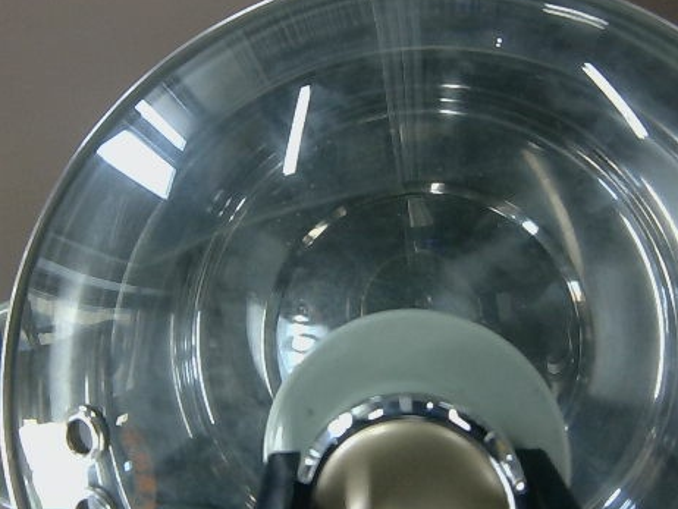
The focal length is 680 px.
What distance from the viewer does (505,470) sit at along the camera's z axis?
0.440 feet

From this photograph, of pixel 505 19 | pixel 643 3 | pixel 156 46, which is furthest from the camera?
pixel 156 46

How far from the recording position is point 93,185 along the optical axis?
0.649 feet

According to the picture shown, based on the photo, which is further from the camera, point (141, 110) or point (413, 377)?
point (141, 110)

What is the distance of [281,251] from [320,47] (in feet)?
0.339

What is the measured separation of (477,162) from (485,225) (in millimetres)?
30

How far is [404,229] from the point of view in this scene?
11.33 inches

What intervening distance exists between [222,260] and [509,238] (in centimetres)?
11.7

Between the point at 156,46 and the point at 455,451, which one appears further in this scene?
the point at 156,46

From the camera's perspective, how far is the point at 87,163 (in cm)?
19.4

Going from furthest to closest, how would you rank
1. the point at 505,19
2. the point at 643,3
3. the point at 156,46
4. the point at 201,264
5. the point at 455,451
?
1. the point at 156,46
2. the point at 643,3
3. the point at 201,264
4. the point at 505,19
5. the point at 455,451

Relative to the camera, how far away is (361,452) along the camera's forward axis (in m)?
0.137

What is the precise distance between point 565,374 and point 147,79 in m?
0.201

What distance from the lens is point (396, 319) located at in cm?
16.1

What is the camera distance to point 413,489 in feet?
0.443

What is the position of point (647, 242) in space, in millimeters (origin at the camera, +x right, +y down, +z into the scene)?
(113, -4, 245)

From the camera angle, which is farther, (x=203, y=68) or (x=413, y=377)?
(x=203, y=68)

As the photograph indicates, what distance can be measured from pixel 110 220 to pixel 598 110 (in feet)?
0.514

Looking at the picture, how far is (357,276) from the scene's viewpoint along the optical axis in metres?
0.292

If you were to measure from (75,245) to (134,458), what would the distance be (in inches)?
2.77

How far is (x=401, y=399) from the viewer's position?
0.141m

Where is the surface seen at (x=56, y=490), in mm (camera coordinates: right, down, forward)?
(-84, 70, 206)

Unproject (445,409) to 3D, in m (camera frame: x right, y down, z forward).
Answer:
(0.022, 0.032, 0.139)
